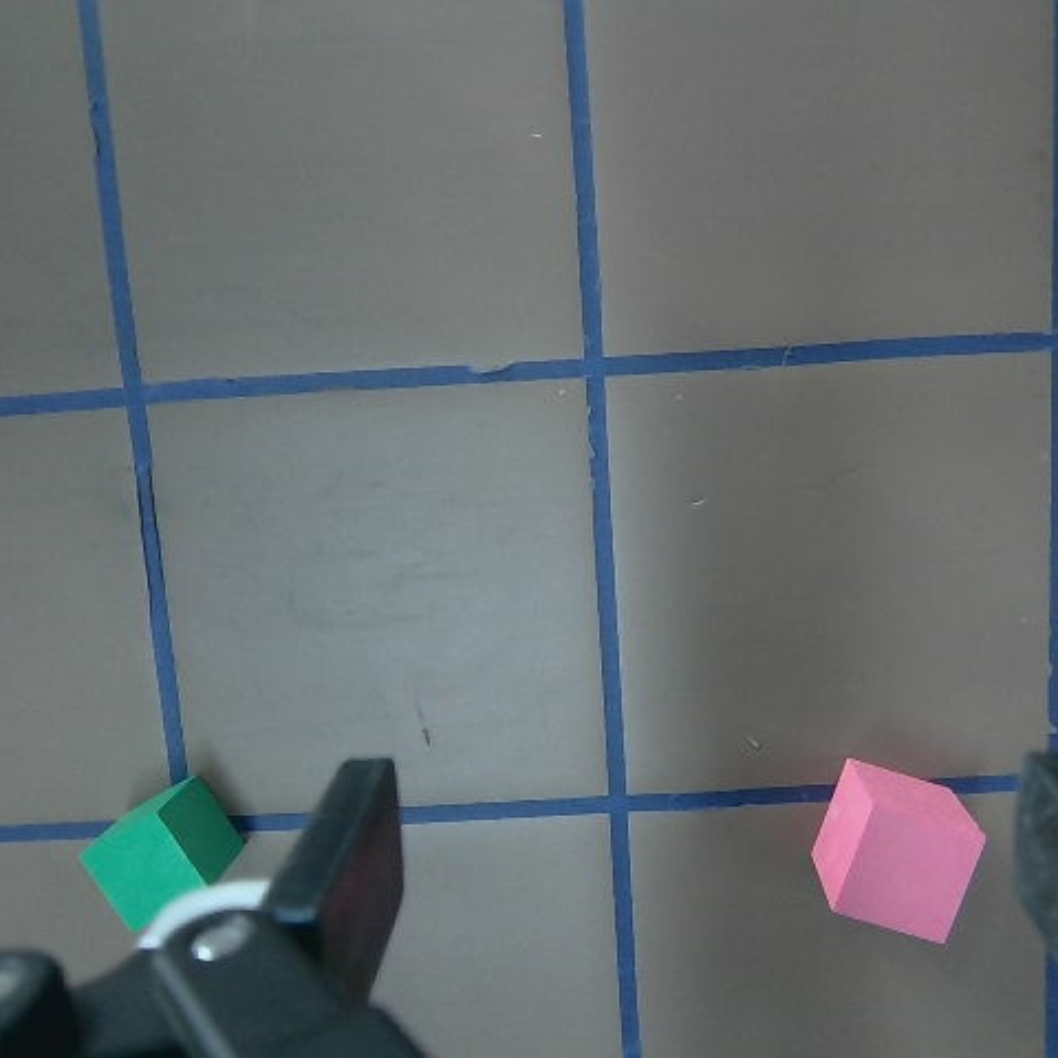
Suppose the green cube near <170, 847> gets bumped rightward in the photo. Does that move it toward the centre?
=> Yes.
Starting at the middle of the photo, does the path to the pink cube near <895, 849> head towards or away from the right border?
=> Towards.
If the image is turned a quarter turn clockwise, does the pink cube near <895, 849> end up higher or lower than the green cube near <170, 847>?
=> Lower.
